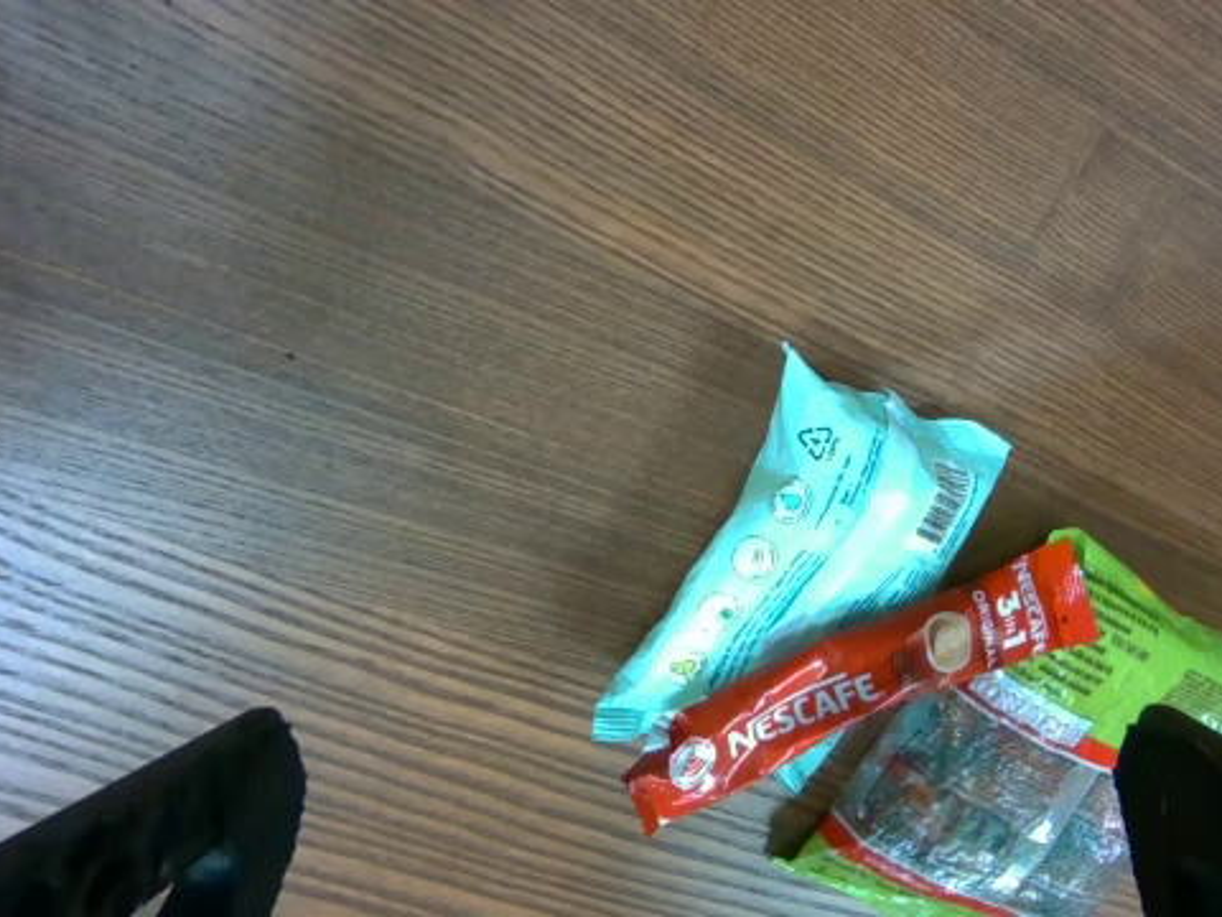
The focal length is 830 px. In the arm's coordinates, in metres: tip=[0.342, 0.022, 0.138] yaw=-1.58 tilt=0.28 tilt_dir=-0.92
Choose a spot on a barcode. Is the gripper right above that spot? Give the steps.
Barcode: pixel (953, 480)
Going straight down, the gripper lands at: (592, 431)
Offset right in the image ≈ 0.102 m
Offset up in the image ≈ -0.014 m
Image right, in the arm's axes = (cos(yaw), sin(yaw)) = (cos(-1.58), sin(-1.58)) = (-0.009, -1.000)
Image up, in the arm's axes = (-sin(yaw), cos(yaw)) = (1.000, -0.009)
Move = offset right * image right + offset up * image up = 0.102 * (-0.009, -1.000) + (-0.014) * (1.000, -0.009) = (-0.015, -0.102) m
Goal = tip + move = (0.342, 0.022) + (-0.015, -0.102) = (0.327, -0.080) m
Length of the move = sqrt((-0.015)^2 + (-0.102)^2) = 0.103 m
Lined up (within 0.02 m)? 0.103 >= 0.02, so no
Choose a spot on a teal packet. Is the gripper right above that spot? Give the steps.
Teal packet: pixel (841, 538)
Going straight down, the gripper lands at: (592, 431)
Offset right in the image ≈ 0.065 m
Offset up in the image ≈ -0.026 m
Image right, in the arm's axes = (cos(yaw), sin(yaw)) = (cos(-1.58), sin(-1.58)) = (-0.009, -1.000)
Image up, in the arm's axes = (-sin(yaw), cos(yaw)) = (1.000, -0.009)
Move = offset right * image right + offset up * image up = 0.065 * (-0.009, -1.000) + (-0.026) * (1.000, -0.009) = (-0.027, -0.065) m
Goal = tip + move = (0.342, 0.022) + (-0.027, -0.065) = (0.315, -0.043) m
Length of the move = sqrt((-0.027)^2 + (-0.065)^2) = 0.070 m
Lined up (within 0.02 m)? 0.070 >= 0.02, so no
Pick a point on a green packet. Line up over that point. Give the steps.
Green packet: pixel (971, 826)
Going straight down, the gripper lands at: (592, 431)
Offset right in the image ≈ 0.125 m
Offset up in the image ≈ -0.145 m
Image right, in the arm's axes = (cos(yaw), sin(yaw)) = (cos(-1.58), sin(-1.58)) = (-0.009, -1.000)
Image up, in the arm's axes = (-sin(yaw), cos(yaw)) = (1.000, -0.009)
Move = offset right * image right + offset up * image up = 0.125 * (-0.009, -1.000) + (-0.145) * (1.000, -0.009) = (-0.146, -0.124) m
Goal = tip + move = (0.342, 0.022) + (-0.146, -0.124) = (0.196, -0.102) m
Length of the move = sqrt((-0.146)^2 + (-0.124)^2) = 0.192 m
Lined up before the move (within 0.02 m)? 0.192 >= 0.02, so no
